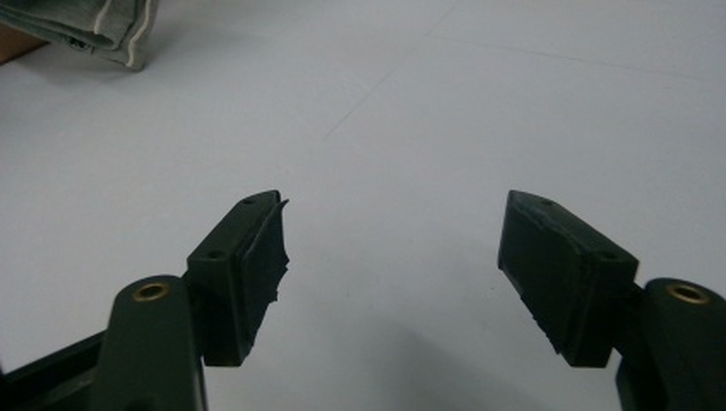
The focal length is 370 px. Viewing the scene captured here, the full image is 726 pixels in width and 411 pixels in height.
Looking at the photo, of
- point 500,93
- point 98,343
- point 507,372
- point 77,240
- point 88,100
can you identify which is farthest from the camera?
point 88,100

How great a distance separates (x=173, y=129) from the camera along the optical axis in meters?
0.232

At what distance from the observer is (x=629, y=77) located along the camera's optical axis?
0.718 feet

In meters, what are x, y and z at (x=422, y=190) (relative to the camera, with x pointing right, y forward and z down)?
(0.028, 0.176, -0.007)

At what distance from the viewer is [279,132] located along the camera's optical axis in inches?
8.57

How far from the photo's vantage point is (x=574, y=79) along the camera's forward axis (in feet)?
0.733

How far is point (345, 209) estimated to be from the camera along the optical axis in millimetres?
174

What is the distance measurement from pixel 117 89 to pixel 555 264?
0.312 m

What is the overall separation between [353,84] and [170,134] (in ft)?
0.390

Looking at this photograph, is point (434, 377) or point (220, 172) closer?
point (434, 377)

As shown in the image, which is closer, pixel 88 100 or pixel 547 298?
pixel 547 298

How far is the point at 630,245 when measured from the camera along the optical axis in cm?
14.6

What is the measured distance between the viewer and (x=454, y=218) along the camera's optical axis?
6.44 inches

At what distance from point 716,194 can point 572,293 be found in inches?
5.55

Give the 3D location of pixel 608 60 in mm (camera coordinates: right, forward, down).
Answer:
(155, 232, -91)

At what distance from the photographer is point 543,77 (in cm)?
22.8

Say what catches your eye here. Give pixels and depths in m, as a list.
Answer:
- garment (95,29): 0.266 m
